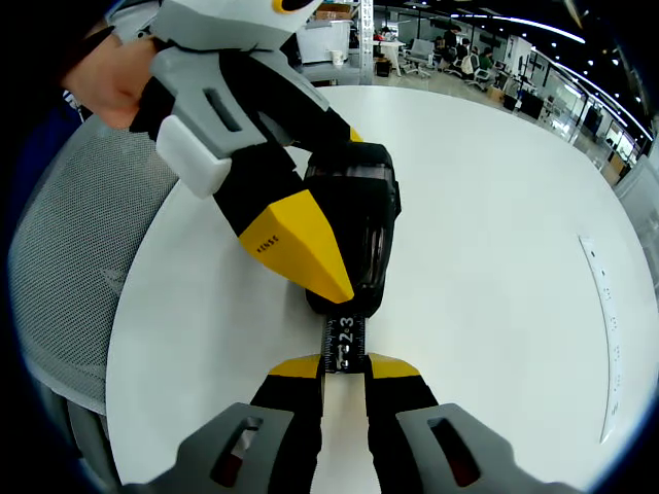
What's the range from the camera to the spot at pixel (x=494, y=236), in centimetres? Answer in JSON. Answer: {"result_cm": 16.6}
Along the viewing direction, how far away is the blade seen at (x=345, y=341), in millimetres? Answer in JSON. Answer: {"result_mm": 112}
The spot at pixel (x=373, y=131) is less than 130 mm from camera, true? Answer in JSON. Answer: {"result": false}
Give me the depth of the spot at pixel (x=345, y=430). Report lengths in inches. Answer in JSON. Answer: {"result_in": 3.9}
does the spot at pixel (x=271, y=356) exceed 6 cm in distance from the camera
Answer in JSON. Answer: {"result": true}
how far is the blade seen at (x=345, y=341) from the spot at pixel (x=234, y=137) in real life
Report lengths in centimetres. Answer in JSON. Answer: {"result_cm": 10.8}
